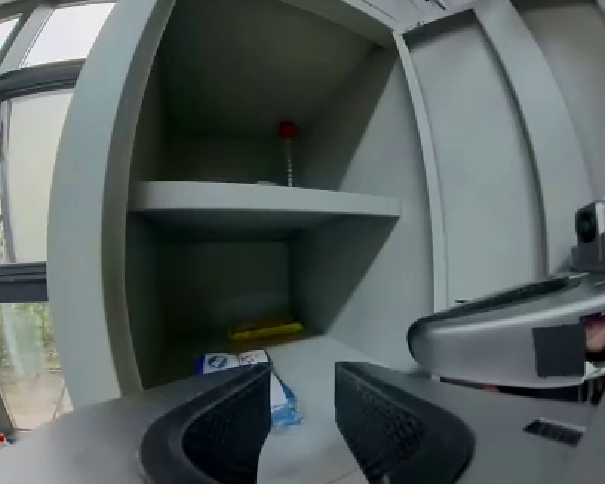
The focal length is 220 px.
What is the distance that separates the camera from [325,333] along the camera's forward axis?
0.401 metres

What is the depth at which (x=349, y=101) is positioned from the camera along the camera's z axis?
0.323 meters

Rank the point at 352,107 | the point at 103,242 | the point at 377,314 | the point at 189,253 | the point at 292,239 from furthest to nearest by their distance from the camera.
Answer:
the point at 292,239, the point at 189,253, the point at 352,107, the point at 377,314, the point at 103,242

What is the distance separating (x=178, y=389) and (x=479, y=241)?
0.236 meters

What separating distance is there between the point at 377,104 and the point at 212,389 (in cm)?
34.1

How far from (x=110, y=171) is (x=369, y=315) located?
1.031 feet

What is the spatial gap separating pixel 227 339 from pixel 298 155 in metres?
0.406

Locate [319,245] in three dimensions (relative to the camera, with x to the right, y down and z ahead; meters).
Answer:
(0.032, 0.007, 0.419)

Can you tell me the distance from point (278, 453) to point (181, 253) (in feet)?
1.373

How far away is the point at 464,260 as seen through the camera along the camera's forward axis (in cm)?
18.1

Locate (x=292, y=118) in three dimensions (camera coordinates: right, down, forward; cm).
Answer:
(-2.0, -25.5, 43.1)

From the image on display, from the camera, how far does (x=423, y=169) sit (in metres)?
0.218

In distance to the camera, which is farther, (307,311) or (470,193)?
(307,311)

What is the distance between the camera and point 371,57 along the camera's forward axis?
25.3 centimetres

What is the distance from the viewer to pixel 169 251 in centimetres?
43.3

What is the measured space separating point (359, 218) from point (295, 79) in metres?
0.238

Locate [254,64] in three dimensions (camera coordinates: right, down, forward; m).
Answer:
(-0.067, -0.251, 0.268)

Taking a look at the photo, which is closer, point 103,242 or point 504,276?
point 103,242

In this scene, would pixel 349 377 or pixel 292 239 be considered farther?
pixel 292 239

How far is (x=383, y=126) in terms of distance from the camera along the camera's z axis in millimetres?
266

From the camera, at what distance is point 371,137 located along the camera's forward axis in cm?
28.8

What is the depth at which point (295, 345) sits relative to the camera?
357mm

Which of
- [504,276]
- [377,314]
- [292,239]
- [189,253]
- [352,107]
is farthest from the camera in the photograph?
[292,239]
